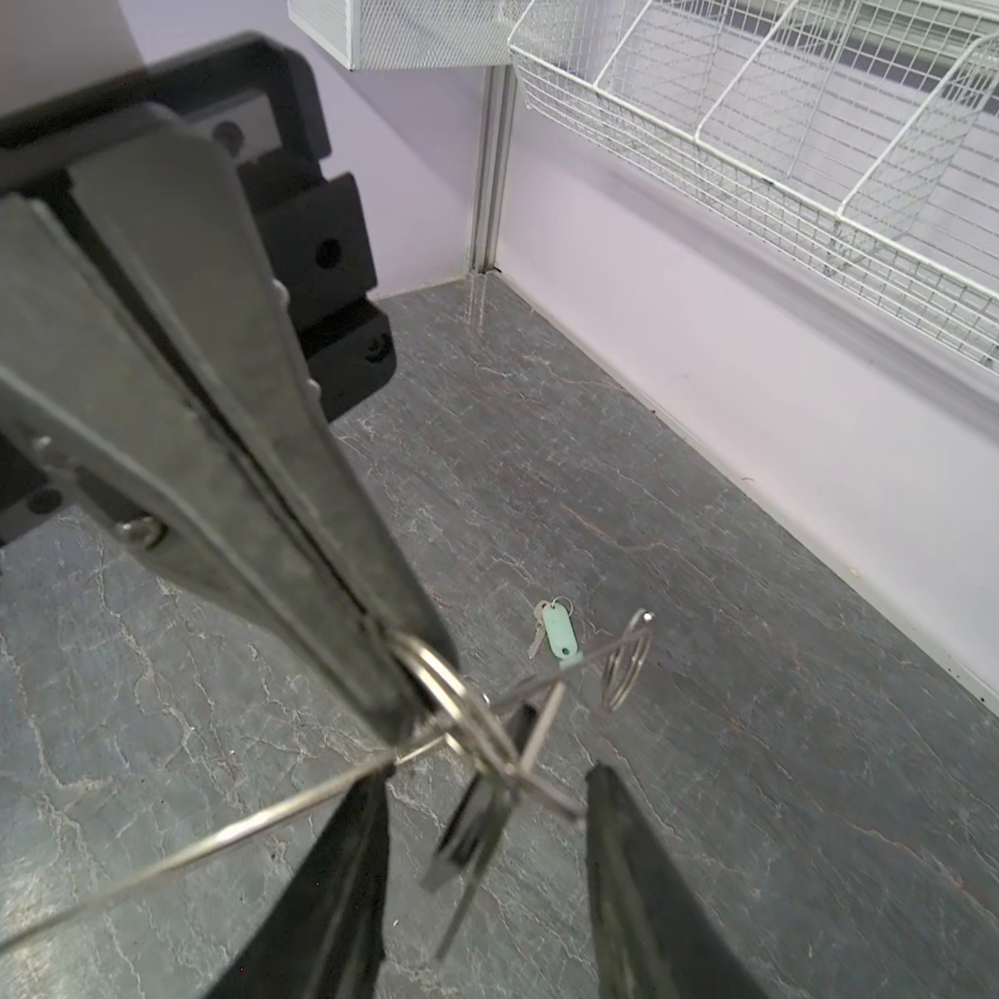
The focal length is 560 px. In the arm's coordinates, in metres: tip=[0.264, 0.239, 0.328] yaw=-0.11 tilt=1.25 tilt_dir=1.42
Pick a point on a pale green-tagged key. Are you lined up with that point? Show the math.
Pale green-tagged key: at (558, 630)
Where the gripper would land if lowered vertically: (486, 805)
Error right in the picture ~ 0.100 m
Error up in the picture ~ 0.225 m
Picture right, in the arm's axes = (cos(yaw), sin(yaw)) = (cos(-0.11), sin(-0.11)) = (0.994, -0.110)
Picture up, in the arm's axes = (-sin(yaw), cos(yaw)) = (0.110, 0.994)
Move = error right * picture right + error up * picture up = 0.100 * (0.994, -0.110) + 0.225 * (0.110, 0.994) = (0.124, 0.213) m
New position = tip + move = (0.264, 0.239) + (0.124, 0.213) = (0.388, 0.452) m
Length of the move = sqrt(0.124**2 + 0.213**2) = 0.246 m
Lined up (within 0.02 m)? 0.246 >= 0.02, so no
